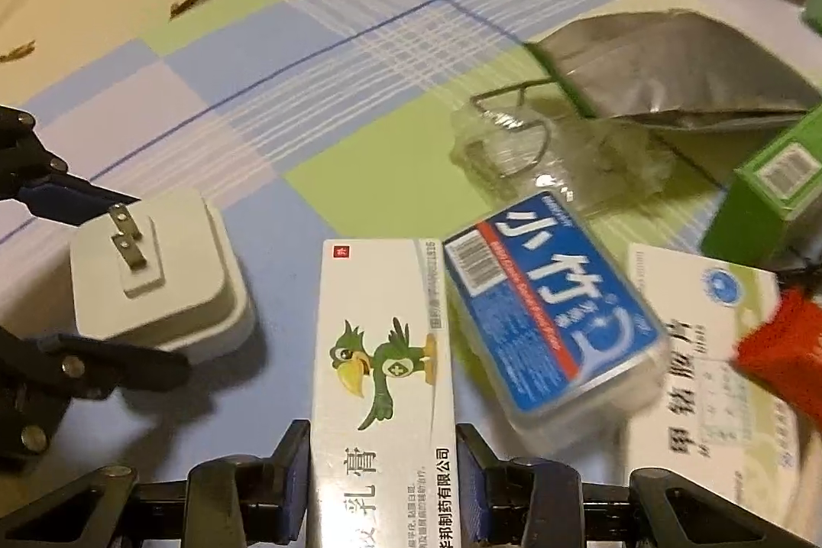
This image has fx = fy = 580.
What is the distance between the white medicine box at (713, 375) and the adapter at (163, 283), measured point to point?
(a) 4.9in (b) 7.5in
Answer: b
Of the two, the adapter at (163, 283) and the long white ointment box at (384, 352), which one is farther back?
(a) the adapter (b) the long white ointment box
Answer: a
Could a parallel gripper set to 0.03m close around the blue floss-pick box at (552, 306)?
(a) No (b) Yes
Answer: a
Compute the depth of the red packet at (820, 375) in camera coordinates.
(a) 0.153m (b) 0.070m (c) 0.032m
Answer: a
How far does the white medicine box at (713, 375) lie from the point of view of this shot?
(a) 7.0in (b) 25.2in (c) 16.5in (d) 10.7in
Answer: a
